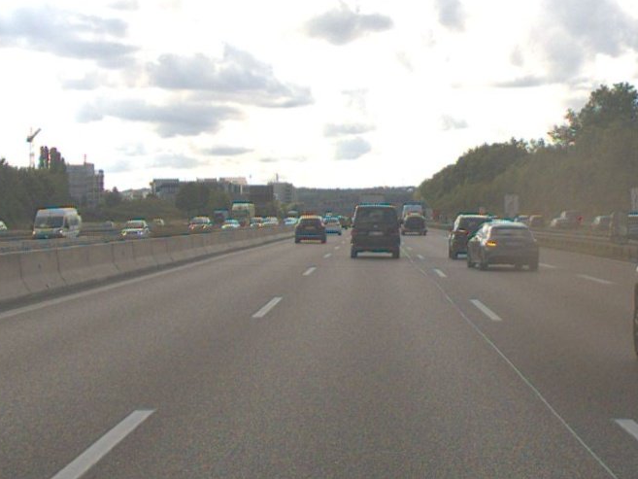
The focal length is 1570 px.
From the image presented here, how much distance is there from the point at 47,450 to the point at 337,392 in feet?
12.6

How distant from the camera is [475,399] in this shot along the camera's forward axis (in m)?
13.3

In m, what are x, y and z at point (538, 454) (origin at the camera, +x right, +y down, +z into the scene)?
(1.44, 1.34, 10.21)

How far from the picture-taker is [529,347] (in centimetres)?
1854

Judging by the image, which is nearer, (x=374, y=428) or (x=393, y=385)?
(x=374, y=428)

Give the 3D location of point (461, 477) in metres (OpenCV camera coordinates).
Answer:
(0.85, 1.35, 9.35)

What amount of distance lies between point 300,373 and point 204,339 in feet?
14.3

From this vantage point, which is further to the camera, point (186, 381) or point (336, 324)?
point (336, 324)

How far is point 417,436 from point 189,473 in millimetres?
2116

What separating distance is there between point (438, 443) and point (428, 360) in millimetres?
6167

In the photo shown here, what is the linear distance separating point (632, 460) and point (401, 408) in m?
2.89

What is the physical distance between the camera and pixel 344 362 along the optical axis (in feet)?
54.2

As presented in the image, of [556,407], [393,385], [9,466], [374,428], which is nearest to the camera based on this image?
[9,466]

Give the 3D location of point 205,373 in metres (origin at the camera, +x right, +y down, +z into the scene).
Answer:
(-1.10, 1.24, 15.35)

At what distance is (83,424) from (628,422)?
4067 mm

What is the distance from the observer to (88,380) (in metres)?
14.7

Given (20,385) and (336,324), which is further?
(336,324)

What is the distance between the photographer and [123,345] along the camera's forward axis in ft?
61.2

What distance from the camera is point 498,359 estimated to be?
55.4ft

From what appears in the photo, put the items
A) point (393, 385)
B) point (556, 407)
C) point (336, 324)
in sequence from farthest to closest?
point (336, 324) → point (393, 385) → point (556, 407)

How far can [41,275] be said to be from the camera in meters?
31.0

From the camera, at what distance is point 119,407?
501 inches

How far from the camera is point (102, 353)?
702 inches
